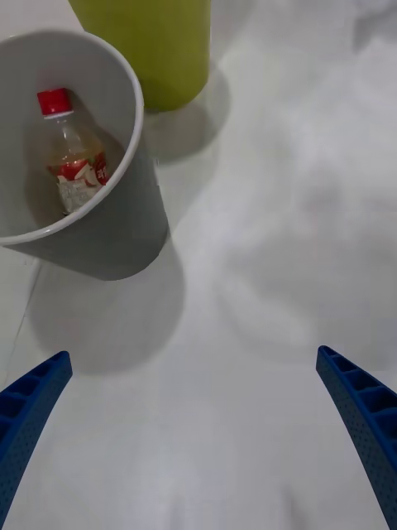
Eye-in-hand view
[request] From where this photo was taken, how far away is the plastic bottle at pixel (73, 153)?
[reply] 34.5 cm
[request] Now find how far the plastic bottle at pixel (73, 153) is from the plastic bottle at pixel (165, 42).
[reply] 19.5 cm
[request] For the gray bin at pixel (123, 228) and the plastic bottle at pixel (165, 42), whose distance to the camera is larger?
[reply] the plastic bottle
